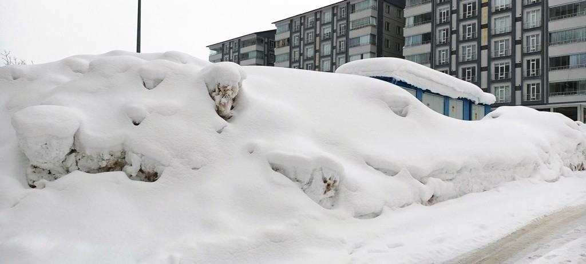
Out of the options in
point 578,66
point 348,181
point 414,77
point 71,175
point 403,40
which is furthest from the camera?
point 403,40

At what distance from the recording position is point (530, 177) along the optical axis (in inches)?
401

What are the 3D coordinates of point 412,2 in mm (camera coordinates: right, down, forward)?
(14364, -15564, 46906)

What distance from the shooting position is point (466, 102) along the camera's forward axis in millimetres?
19734

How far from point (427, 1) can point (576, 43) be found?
52.2ft

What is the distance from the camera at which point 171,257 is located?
4.13 metres

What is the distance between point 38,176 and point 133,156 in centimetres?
119

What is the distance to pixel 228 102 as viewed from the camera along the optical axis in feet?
21.4

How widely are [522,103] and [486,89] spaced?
371 centimetres

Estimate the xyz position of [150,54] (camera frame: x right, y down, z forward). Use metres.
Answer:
(-2.96, -1.61, 8.16)

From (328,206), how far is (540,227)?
3597 mm

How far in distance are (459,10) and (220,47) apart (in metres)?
41.2

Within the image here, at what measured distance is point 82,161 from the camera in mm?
5301

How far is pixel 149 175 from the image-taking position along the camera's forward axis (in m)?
5.44

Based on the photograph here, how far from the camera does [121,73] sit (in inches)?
261

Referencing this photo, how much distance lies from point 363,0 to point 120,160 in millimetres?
49145

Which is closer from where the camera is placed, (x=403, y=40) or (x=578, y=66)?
(x=578, y=66)

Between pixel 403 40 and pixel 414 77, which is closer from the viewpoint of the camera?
pixel 414 77

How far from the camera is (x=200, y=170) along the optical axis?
18.0ft

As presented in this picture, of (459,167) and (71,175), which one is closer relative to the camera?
(71,175)

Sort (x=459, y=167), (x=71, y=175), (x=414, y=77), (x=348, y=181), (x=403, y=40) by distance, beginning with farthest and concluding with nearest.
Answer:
(x=403, y=40)
(x=414, y=77)
(x=459, y=167)
(x=348, y=181)
(x=71, y=175)

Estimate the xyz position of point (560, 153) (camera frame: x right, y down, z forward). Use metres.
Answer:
(8.42, 0.67, 12.33)

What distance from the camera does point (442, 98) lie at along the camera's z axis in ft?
59.4
